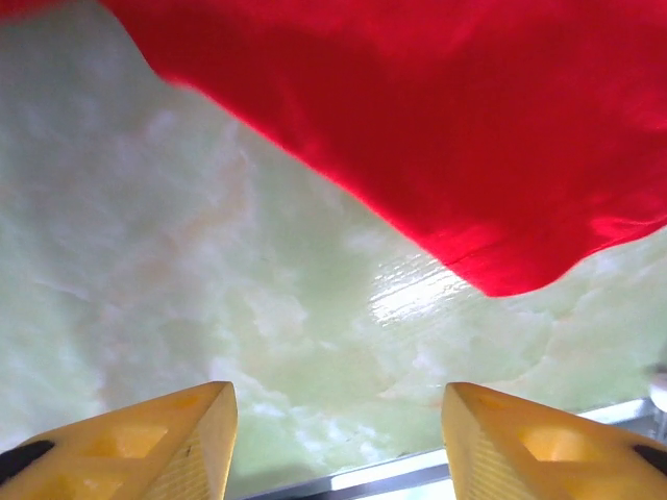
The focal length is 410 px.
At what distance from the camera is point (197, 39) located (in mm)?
149

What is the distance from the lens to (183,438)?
6.6 cm

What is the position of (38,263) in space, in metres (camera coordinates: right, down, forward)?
(-0.154, 0.007, 0.211)

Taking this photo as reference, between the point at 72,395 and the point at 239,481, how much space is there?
0.368 feet

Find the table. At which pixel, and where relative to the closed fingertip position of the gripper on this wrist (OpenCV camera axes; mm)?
(156, 240), offset (-83, -34, 94)

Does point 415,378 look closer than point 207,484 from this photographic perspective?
No

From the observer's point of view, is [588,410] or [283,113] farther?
[588,410]

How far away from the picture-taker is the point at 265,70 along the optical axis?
147mm

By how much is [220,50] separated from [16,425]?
0.911 ft

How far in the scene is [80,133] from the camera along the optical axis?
0.585 ft

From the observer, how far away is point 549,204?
14.2 centimetres

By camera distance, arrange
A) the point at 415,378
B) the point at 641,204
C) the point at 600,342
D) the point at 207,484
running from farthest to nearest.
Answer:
1. the point at 415,378
2. the point at 600,342
3. the point at 641,204
4. the point at 207,484

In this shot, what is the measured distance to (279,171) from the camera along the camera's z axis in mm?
164

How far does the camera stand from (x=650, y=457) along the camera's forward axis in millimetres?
61

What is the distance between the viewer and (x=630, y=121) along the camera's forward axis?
129 mm

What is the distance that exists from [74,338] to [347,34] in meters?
0.211

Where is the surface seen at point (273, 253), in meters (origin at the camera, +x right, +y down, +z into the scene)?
(-0.026, 0.002, 0.178)

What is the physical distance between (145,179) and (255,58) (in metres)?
0.074
